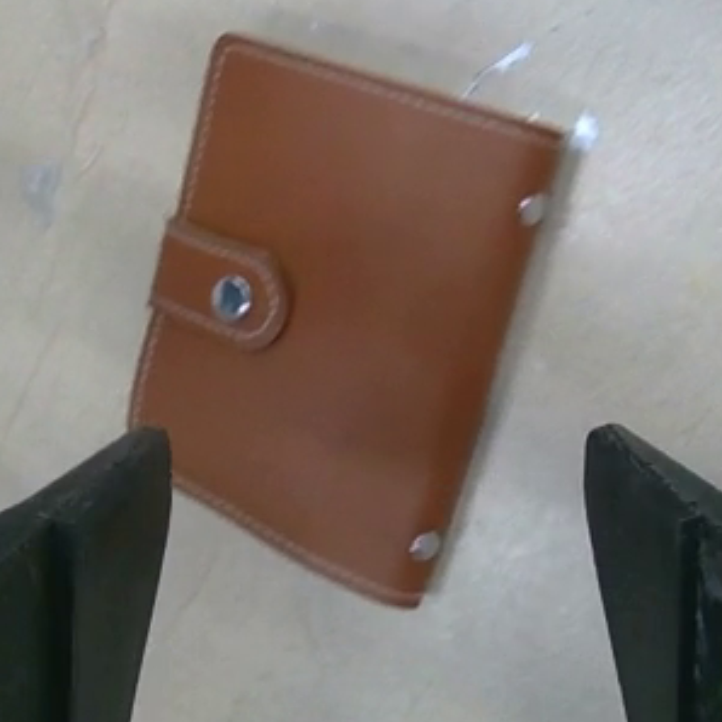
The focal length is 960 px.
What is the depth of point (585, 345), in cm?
19.0
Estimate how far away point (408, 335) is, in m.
0.191
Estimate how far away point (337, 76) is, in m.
0.192
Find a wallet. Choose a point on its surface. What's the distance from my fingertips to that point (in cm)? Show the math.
Where the fingertips would meet: pixel (374, 448), depth ≈ 15.0 cm
Wallet: pixel (347, 248), depth ≈ 19.4 cm
Ahead = object depth - fingertip depth = 19.4 - 15.0 = 4.4 cm
Right of the fingertips ≈ -0.6 cm
Down from the fingertips ≈ -3.6 cm
Distance = √(ahead² + right² + down²) = √(4.4² + (-0.6)² + (-3.6)²) = 5.7 cm
